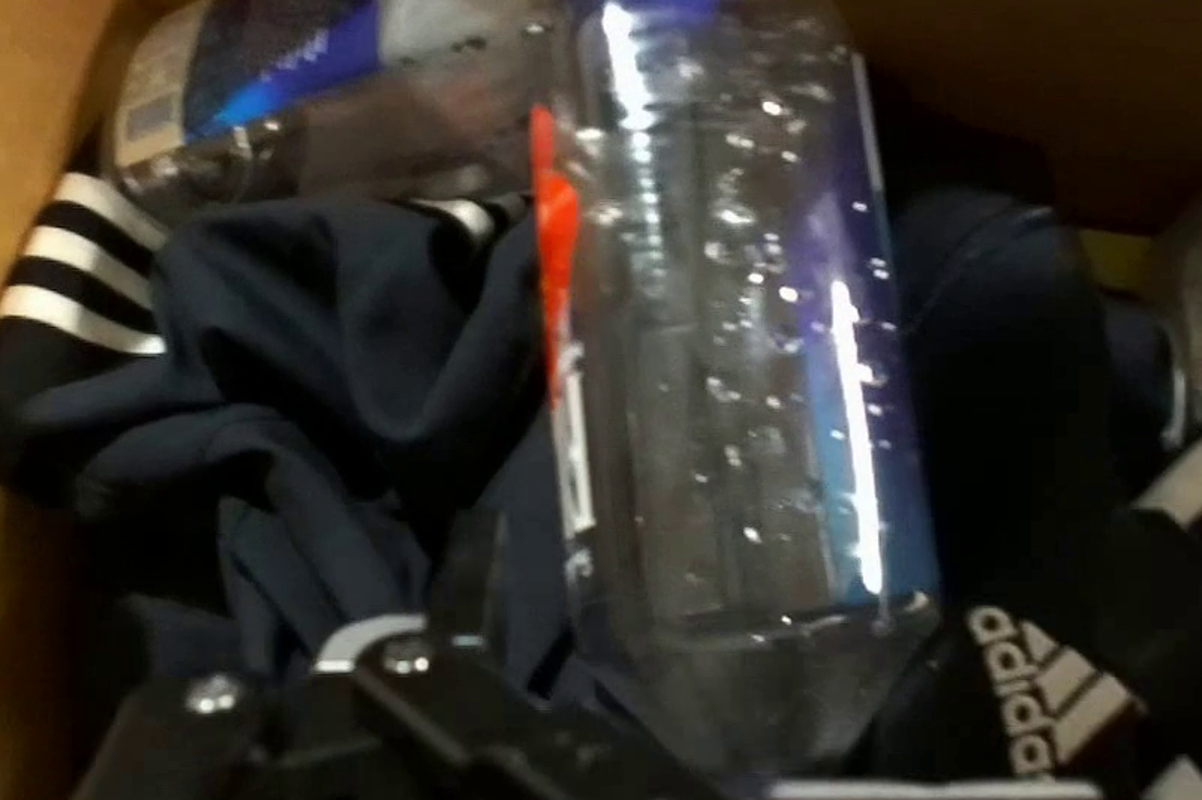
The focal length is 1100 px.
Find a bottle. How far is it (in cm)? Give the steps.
Location: (736, 439)
Endpoints: (551, 389), (901, 358)
Span in pixels = √((901 − 551)² + (389 − 358)²) = 351 px
Real span ≈ 6.5 cm
Depth = focal length × real span / span in pixels = 1100 × 6.5 / 351 = 20.4 cm
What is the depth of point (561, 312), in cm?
21.1
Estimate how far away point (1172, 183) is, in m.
0.31
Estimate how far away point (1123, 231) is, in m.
0.33
